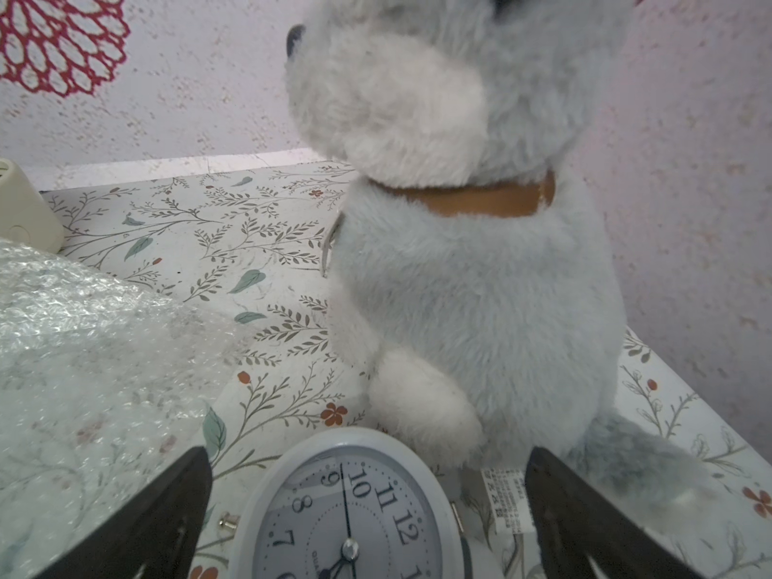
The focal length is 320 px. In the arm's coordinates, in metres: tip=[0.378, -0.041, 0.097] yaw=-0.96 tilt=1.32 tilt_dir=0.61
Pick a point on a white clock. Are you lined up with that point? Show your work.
White clock: at (351, 516)
Where the gripper would land if lowered straight down: (370, 521)
Gap right in the image: about -0.007 m
Gap up in the image: about 0.002 m
Image right, in the arm's axes = (cos(yaw), sin(yaw)) = (cos(-0.96), sin(-0.96)) = (0.574, -0.819)
Image up, in the arm's axes = (-sin(yaw), cos(yaw)) = (0.819, 0.574)
Move = gap right * image right + gap up * image up = -0.007 * (0.574, -0.819) + 0.002 * (0.819, 0.574) = (-0.002, 0.007) m
Target = tip + move = (0.378, -0.041) + (-0.002, 0.007) = (0.376, -0.034) m
Length of the move = sqrt((-0.002)^2 + 0.007^2) = 0.007 m
Lined up (within 0.02 m)? 0.007 < 0.02, so yes
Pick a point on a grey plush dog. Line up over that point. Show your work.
Grey plush dog: at (461, 299)
Where the gripper would land if lowered straight down: (370, 521)
Gap right in the image: about 0.034 m
Gap up in the image: about 0.048 m
Image right, in the arm's axes = (cos(yaw), sin(yaw)) = (cos(-0.96), sin(-0.96)) = (0.574, -0.819)
Image up, in the arm's axes = (-sin(yaw), cos(yaw)) = (0.819, 0.574)
Move = gap right * image right + gap up * image up = 0.034 * (0.574, -0.819) + 0.048 * (0.819, 0.574) = (0.059, 0.000) m
Target = tip + move = (0.378, -0.041) + (0.059, 0.000) = (0.437, -0.041) m
Length of the move = sqrt(0.059^2 + 0.000^2) = 0.059 m
Lined up before the move (within 0.02 m)? 0.059 >= 0.02, so no
